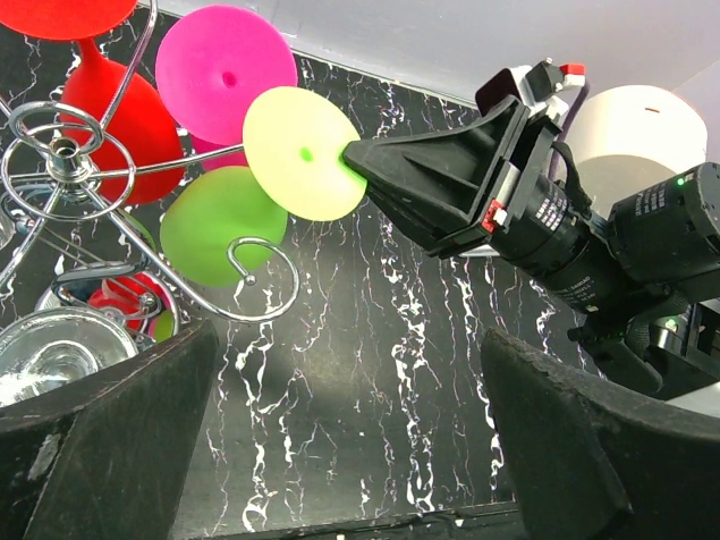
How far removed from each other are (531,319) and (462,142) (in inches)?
21.85

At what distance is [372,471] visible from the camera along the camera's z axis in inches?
21.62

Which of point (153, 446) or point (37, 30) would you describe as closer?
point (153, 446)

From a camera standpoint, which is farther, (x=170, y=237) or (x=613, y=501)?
(x=170, y=237)

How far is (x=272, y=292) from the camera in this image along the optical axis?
1.888 feet

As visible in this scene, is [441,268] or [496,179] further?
[441,268]

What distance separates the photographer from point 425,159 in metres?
0.262

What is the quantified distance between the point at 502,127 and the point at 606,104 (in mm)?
568

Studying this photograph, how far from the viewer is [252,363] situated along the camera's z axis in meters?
0.533

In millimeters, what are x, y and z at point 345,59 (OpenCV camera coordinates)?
(-26, -369, 777)

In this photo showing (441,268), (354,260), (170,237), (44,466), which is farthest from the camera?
(441,268)

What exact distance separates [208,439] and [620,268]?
0.433m

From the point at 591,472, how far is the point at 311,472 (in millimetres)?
494

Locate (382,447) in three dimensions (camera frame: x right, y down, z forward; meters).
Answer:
(0.029, 0.226, 0.565)

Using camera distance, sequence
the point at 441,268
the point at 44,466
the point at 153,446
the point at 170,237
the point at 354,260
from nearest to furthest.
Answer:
the point at 44,466 → the point at 153,446 → the point at 170,237 → the point at 354,260 → the point at 441,268

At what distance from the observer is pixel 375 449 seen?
1.837ft

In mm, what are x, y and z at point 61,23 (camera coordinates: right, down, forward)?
(-148, -123, 217)

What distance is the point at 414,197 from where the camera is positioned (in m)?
0.247

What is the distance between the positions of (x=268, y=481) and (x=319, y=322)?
0.653ft

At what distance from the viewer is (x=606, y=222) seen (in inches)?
11.06

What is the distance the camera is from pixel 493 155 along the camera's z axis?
0.263 meters

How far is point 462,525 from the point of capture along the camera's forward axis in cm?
57.4

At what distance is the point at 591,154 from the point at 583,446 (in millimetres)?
694
